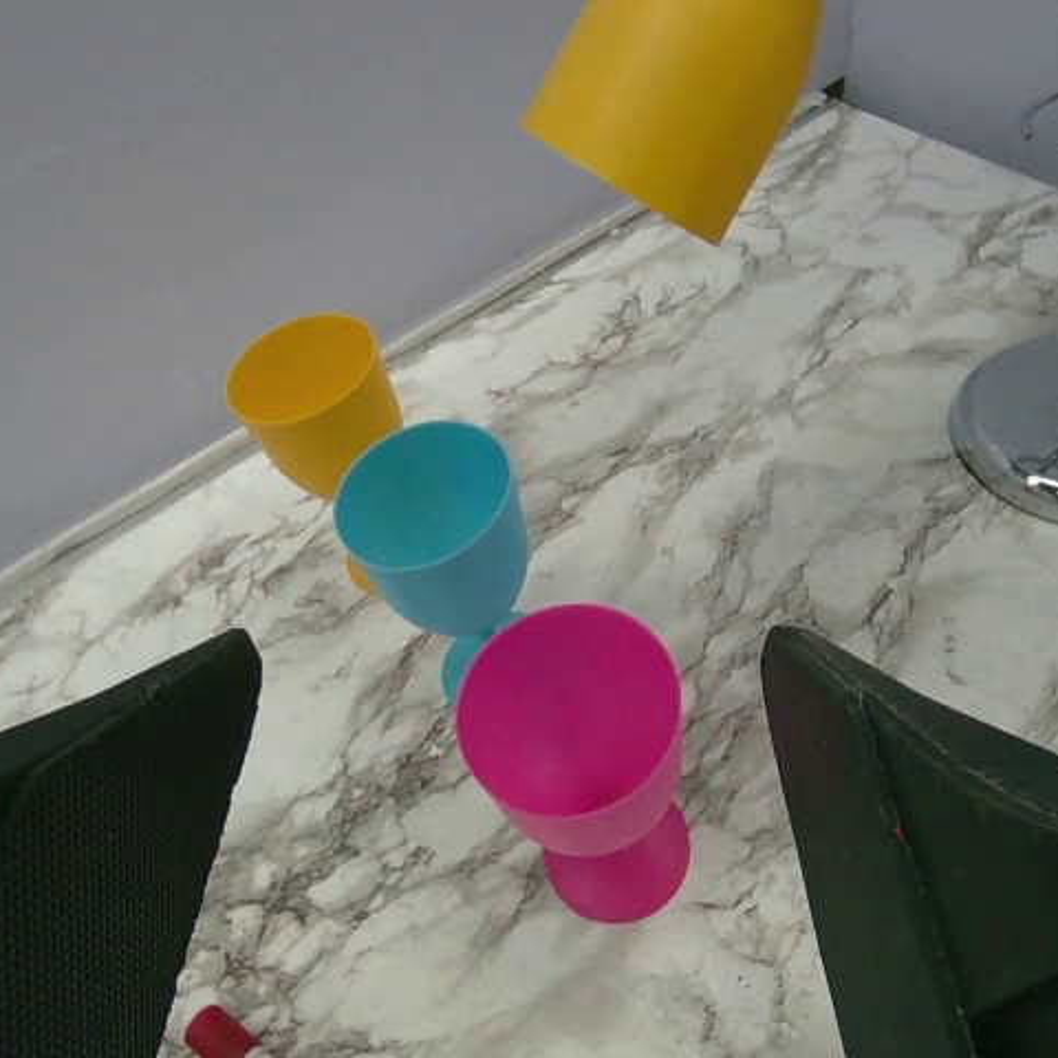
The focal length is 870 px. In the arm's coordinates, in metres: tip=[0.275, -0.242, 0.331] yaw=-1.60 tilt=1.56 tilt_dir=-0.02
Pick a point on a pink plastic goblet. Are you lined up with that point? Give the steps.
Pink plastic goblet: at (571, 699)
Where the gripper would land if it went straight down: (657, 1012)
Offset right in the picture ≈ -0.019 m
Offset up in the picture ≈ 0.097 m
Picture right, in the arm's axes = (cos(yaw), sin(yaw)) = (cos(-1.60), sin(-1.60)) = (-0.029, -1.000)
Picture up, in the arm's axes = (-sin(yaw), cos(yaw)) = (1.000, -0.029)
Move = offset right * picture right + offset up * picture up = -0.019 * (-0.029, -1.000) + 0.097 * (1.000, -0.029) = (0.098, 0.016) m
Goal = tip + move = (0.275, -0.242) + (0.098, 0.016) = (0.373, -0.226) m
Distance to move = sqrt(0.098^2 + 0.016^2) = 0.099 m
Lined up (within 0.02 m)? 0.099 >= 0.02, so no
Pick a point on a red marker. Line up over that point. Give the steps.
Red marker: at (223, 1026)
Where the gripper would land if it went straight down: (657, 1012)
Offset right in the picture ≈ -0.204 m
Offset up in the picture ≈ -0.001 m
Picture right, in the arm's axes = (cos(yaw), sin(yaw)) = (cos(-1.60), sin(-1.60)) = (-0.029, -1.000)
Picture up, in the arm's axes = (-sin(yaw), cos(yaw)) = (1.000, -0.029)
Move = offset right * picture right + offset up * picture up = -0.204 * (-0.029, -1.000) + (-0.001) * (1.000, -0.029) = (0.005, 0.204) m
Goal = tip + move = (0.275, -0.242) + (0.005, 0.204) = (0.280, -0.038) m
Distance to move = sqrt(0.005^2 + 0.204^2) = 0.204 m
Lined up before moving (within 0.02 m)? 0.204 >= 0.02, so no
